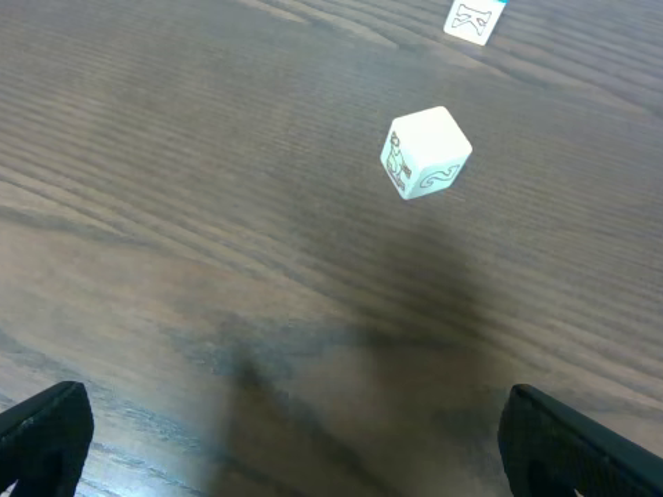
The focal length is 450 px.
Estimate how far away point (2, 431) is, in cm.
6.9
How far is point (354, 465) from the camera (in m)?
0.175
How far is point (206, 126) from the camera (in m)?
0.244
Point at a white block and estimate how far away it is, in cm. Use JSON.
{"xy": [428, 149], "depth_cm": 20.8}
